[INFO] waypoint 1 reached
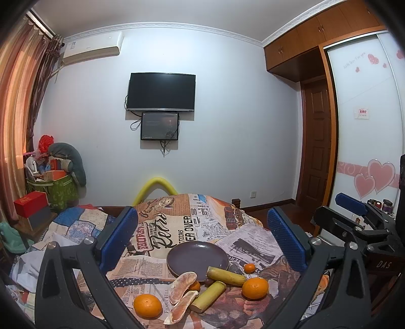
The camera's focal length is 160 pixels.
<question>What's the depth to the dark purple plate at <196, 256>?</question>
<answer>0.5 meters</answer>
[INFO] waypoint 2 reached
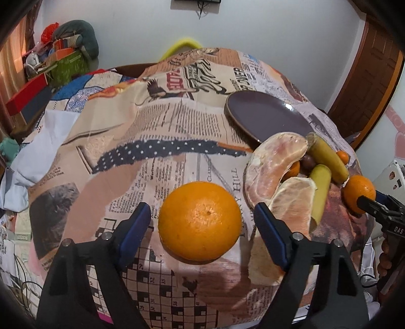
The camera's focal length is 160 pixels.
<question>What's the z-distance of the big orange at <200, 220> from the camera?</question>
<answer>0.1 meters</answer>
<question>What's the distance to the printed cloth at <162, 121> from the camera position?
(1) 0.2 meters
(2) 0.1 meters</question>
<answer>1</answer>
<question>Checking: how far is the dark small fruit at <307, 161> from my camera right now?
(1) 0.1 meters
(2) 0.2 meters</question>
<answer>2</answer>
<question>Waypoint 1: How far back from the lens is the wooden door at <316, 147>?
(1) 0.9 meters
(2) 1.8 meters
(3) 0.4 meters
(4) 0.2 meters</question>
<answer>2</answer>
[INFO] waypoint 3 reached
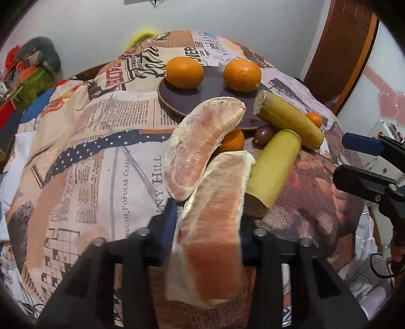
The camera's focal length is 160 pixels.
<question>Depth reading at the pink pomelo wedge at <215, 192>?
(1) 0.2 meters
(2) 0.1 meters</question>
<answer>2</answer>
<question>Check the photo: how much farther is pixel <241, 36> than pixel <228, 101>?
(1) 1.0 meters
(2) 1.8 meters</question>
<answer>1</answer>
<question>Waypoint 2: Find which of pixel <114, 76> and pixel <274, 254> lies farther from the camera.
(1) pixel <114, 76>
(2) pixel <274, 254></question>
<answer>1</answer>
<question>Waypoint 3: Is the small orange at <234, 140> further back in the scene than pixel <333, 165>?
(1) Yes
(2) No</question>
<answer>2</answer>
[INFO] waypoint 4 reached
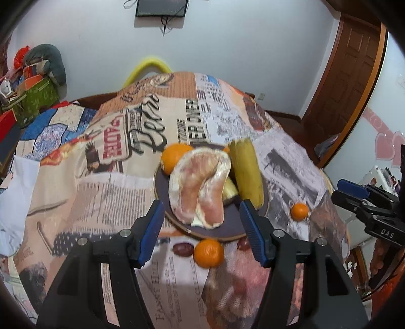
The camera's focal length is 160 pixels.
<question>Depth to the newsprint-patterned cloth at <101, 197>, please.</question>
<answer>0.2 meters</answer>
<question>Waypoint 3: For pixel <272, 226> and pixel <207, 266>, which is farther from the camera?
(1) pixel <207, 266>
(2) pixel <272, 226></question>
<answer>2</answer>
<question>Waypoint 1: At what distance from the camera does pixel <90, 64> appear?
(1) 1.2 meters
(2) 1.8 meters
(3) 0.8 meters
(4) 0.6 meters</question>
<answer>1</answer>
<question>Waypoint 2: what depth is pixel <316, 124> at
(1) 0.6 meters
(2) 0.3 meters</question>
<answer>2</answer>
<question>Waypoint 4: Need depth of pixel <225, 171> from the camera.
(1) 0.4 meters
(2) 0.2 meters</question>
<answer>2</answer>
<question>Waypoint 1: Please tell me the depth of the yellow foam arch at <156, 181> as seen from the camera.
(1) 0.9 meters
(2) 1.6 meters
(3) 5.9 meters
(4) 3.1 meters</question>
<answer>2</answer>
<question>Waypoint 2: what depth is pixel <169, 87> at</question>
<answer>0.3 meters</answer>
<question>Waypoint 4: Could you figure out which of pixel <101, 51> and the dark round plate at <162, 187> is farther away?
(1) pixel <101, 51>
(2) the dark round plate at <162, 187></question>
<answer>1</answer>
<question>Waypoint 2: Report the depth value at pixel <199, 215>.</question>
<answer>0.1 meters</answer>
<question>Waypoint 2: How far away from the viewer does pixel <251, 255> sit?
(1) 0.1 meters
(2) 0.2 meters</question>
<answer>1</answer>
